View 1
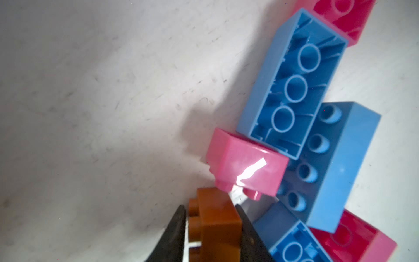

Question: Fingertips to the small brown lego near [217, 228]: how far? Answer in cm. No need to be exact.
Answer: 3 cm

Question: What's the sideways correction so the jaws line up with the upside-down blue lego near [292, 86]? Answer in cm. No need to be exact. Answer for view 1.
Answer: right: 5 cm

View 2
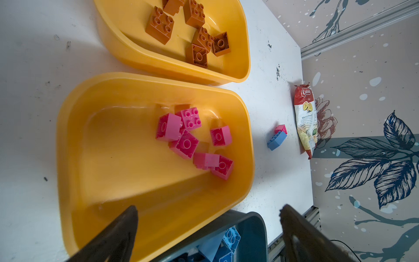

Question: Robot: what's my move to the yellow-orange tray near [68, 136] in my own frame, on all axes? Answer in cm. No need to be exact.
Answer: left: 10 cm, then up: 4 cm, then forward: 3 cm

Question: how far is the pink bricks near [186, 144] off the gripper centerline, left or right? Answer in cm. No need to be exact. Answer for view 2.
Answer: left: 3 cm

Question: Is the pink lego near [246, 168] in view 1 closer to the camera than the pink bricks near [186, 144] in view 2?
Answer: yes

